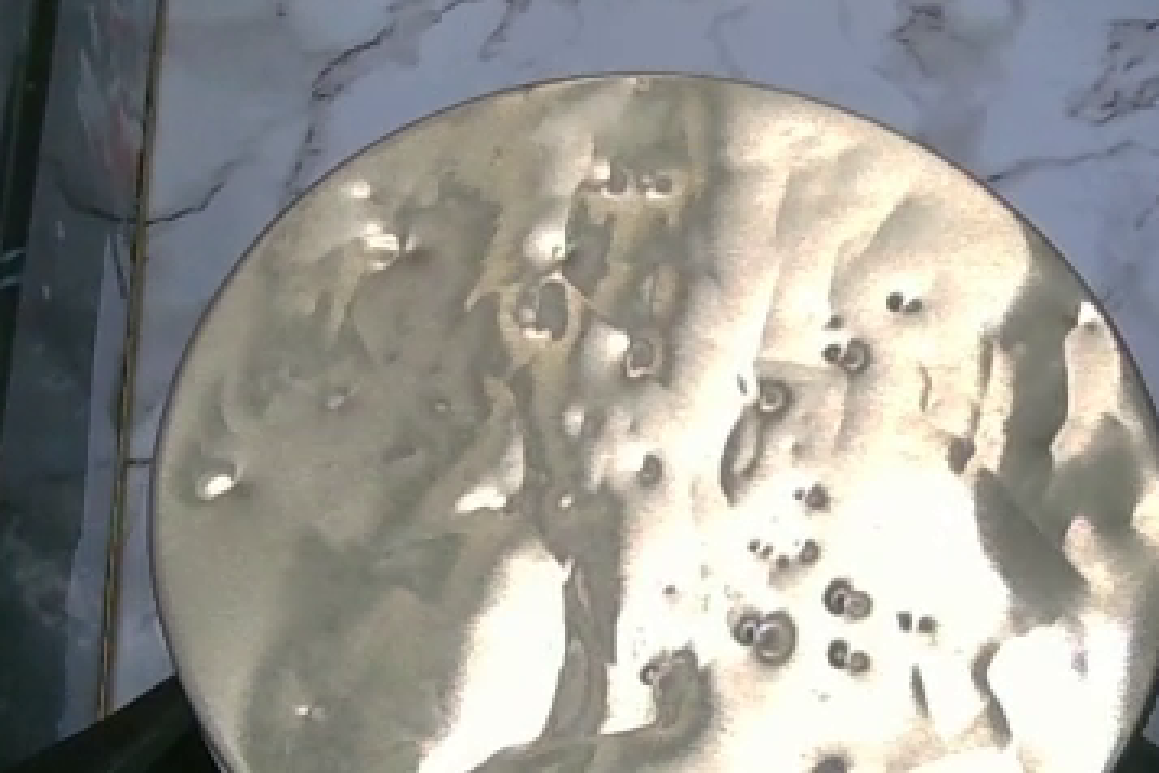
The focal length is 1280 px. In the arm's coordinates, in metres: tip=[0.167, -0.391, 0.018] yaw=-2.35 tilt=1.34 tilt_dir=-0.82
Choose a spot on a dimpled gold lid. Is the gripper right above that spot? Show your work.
Dimpled gold lid: pixel (667, 498)
Where the gripper would land: (681, 708)
Offset right in the image ~ -0.007 m
Offset up in the image ~ -0.003 m
Image right, in the arm's axes = (cos(yaw), sin(yaw)) = (cos(-2.35), sin(-2.35)) = (-0.703, -0.711)
Image up, in the arm's axes = (-sin(yaw), cos(yaw)) = (0.711, -0.703)
Move = offset right * image right + offset up * image up = -0.007 * (-0.703, -0.711) + (-0.003) * (0.711, -0.703) = (0.003, 0.007) m
Target = tip + move = (0.167, -0.391) + (0.003, 0.007) = (0.170, -0.384) m
Distance to move = sqrt(0.003**2 + 0.007**2) = 0.008 m
Lined up (within 0.02 m)? 0.008 < 0.02, so yes
